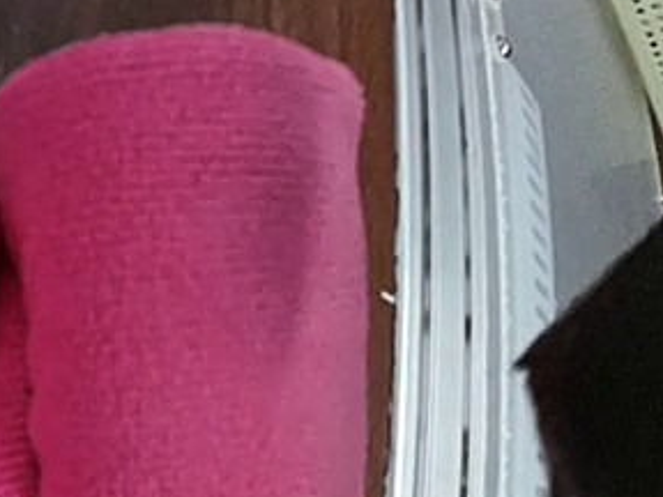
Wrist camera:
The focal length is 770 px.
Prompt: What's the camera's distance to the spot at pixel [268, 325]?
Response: 73 mm

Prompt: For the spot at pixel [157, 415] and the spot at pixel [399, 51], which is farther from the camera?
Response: the spot at pixel [399, 51]

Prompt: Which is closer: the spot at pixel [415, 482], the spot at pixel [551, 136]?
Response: the spot at pixel [415, 482]

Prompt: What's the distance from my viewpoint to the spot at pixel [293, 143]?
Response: 75 mm

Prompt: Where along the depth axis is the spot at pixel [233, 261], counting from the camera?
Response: 71 mm

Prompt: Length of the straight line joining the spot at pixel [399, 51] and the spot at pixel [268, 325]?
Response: 176 mm

